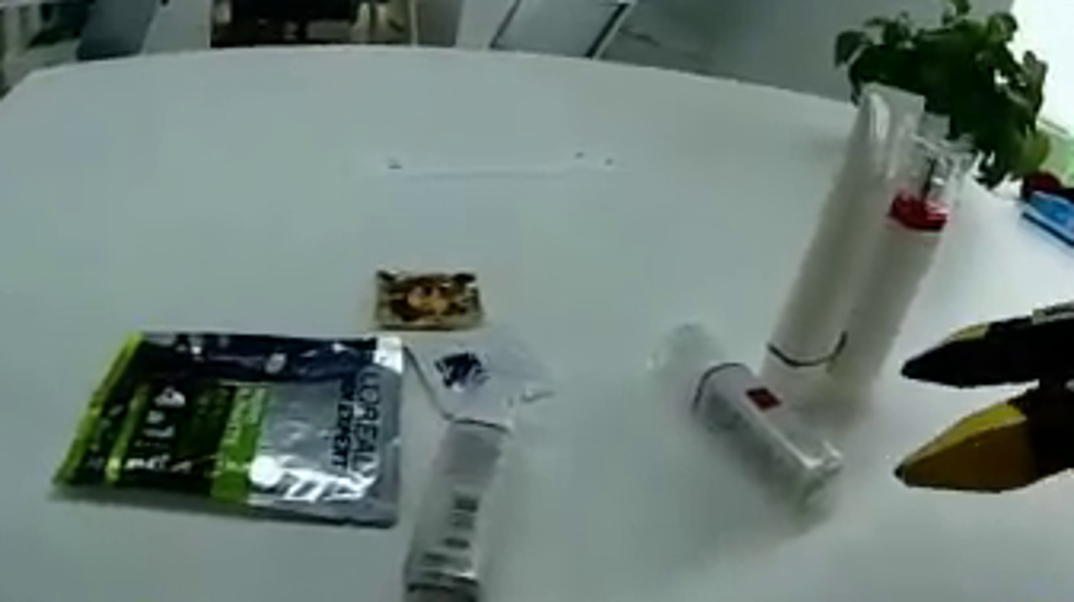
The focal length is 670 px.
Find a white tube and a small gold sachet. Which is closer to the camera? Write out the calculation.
White tube: at (823, 253), depth ≈ 33.1 cm
Small gold sachet: at (425, 304), depth ≈ 38.5 cm
Depths: 33.1 < 38.5
Closer: white tube
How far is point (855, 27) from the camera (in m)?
2.606
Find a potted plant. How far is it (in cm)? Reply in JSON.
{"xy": [954, 71], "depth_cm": 88.4}
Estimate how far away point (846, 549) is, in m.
0.297
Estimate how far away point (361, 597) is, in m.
0.219
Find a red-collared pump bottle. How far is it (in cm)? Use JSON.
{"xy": [890, 272], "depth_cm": 35.8}
